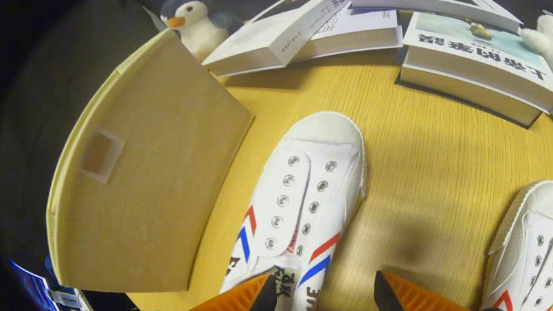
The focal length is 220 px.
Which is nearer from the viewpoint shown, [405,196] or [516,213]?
[516,213]

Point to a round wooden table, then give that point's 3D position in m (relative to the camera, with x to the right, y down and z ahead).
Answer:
[427, 159], at (0.134, 0.000, 0.170)

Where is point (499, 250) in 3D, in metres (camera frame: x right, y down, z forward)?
(0.158, 0.073, 0.087)

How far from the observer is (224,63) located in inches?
10.59

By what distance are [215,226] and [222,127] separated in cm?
12.8

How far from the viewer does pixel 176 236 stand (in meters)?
0.211

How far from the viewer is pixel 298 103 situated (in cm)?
27.3

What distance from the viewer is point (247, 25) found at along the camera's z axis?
332 mm

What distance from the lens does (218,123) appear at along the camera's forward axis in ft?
0.802

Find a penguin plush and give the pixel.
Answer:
(196, 18)

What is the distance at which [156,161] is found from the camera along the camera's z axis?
0.184m

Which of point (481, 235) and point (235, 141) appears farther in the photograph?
point (235, 141)

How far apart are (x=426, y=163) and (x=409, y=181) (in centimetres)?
2.6

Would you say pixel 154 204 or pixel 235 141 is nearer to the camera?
pixel 154 204

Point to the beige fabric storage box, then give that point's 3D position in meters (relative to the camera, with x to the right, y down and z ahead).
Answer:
(146,165), at (-0.115, 0.004, 0.175)

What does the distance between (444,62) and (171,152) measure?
0.872 feet

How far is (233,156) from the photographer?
27.5 cm

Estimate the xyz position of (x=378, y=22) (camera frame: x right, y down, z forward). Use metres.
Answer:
(0.102, -0.183, 0.199)

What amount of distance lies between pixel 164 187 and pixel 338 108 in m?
0.204

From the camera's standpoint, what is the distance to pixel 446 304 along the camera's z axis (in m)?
0.062
